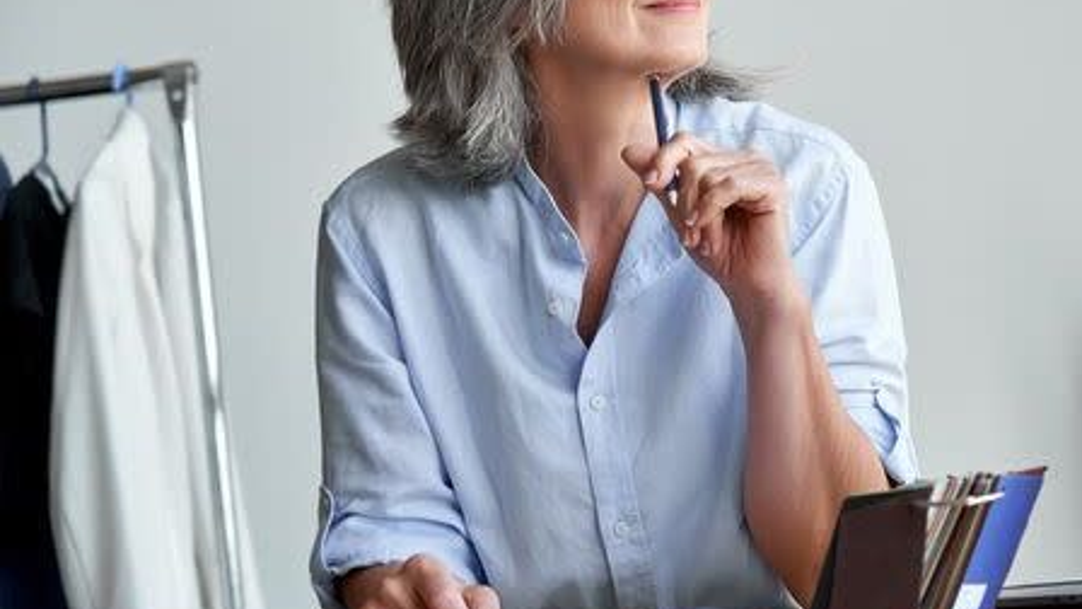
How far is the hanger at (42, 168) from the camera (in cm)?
357.5
